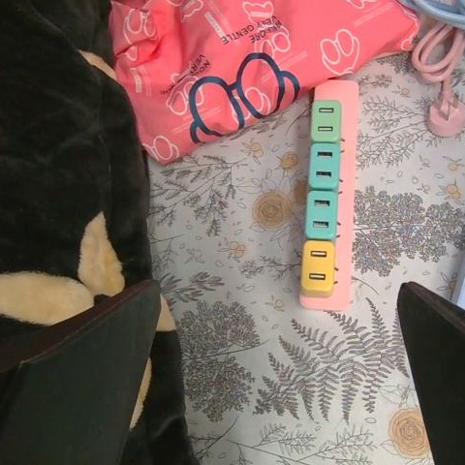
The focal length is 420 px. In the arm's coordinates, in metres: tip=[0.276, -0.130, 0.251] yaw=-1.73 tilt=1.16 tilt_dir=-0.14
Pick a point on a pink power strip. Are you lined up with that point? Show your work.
Pink power strip: at (336, 89)
Going straight down, the gripper lands at: (298, 332)
Offset right in the picture ≈ 0.041 m
Offset up in the picture ≈ 0.235 m
Picture right, in the arm's axes = (cos(yaw), sin(yaw)) = (cos(-1.73), sin(-1.73)) = (-0.159, -0.987)
Picture up, in the arm's axes = (-sin(yaw), cos(yaw)) = (0.987, -0.159)
Move = offset right × picture right + offset up × picture up = 0.041 × (-0.159, -0.987) + 0.235 × (0.987, -0.159) = (0.225, -0.078) m
New position = tip + move = (0.276, -0.130) + (0.225, -0.078) = (0.501, -0.208) m
Length of the move = √(0.225² + (-0.078)²) = 0.238 m
Lined up (within 0.02 m)? 0.238 ≥ 0.02, so no
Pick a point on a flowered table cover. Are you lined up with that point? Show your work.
Flowered table cover: at (302, 399)
Going straight down, the gripper lands at: (298, 332)
Offset right in the picture ≈ 0.003 m
Offset up in the picture ≈ -0.057 m
Picture right, in the arm's axes = (cos(yaw), sin(yaw)) = (cos(-1.73), sin(-1.73)) = (-0.159, -0.987)
Picture up, in the arm's axes = (-sin(yaw), cos(yaw)) = (0.987, -0.159)
Move = offset right × picture right + offset up × picture up = 0.003 × (-0.159, -0.987) + (-0.057) × (0.987, -0.159) = (-0.057, 0.006) m
New position = tip + move = (0.276, -0.130) + (-0.057, 0.006) = (0.219, -0.124) m
Length of the move = √((-0.057)² + 0.006²) = 0.057 m
Lined up (within 0.02 m)? 0.057 ≥ 0.02, so no
